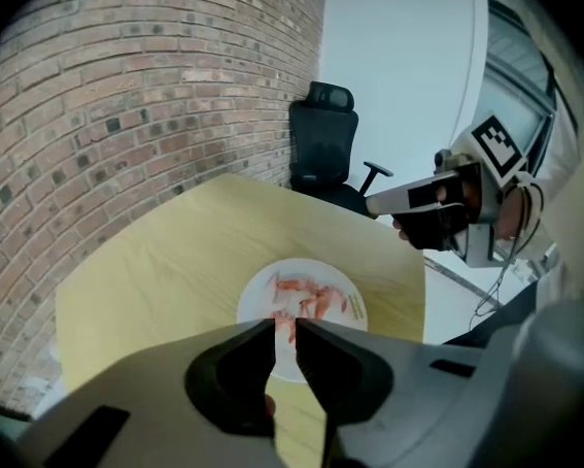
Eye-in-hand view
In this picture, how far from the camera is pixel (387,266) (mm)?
236 mm
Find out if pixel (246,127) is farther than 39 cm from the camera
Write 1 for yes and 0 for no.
1
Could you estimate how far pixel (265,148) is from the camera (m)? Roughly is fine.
0.86 m
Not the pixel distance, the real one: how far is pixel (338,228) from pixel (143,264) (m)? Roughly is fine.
0.37 m
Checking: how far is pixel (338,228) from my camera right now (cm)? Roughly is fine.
30 cm
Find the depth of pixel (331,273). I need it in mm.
211 mm
